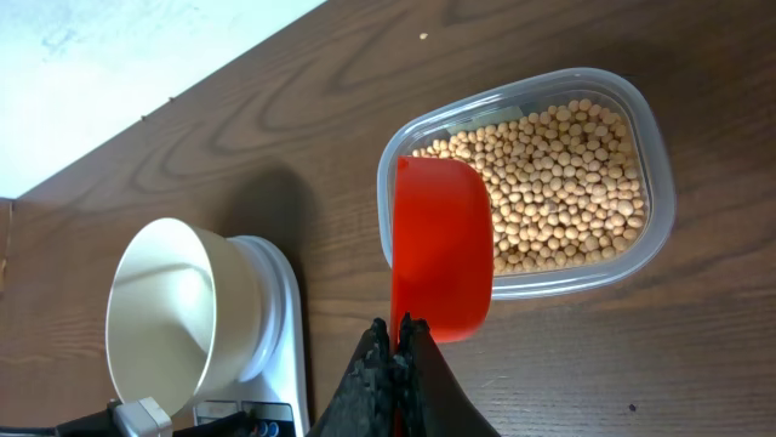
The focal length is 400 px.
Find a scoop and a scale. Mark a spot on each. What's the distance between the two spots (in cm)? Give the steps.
Scoop: at (443, 226), depth ≈ 10.0 cm
Scale: at (268, 392), depth ≈ 35.8 cm
Offset in the image plane ≈ 19.9 cm
Depth offset = 35.8 - 10.0 = 25.8 cm
Total distance = √(offset in the image plane² + depth offset²) = √(19.9² + 25.8²) = 32.6 cm
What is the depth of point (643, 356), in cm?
23.4
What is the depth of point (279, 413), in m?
0.349
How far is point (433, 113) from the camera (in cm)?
25.1
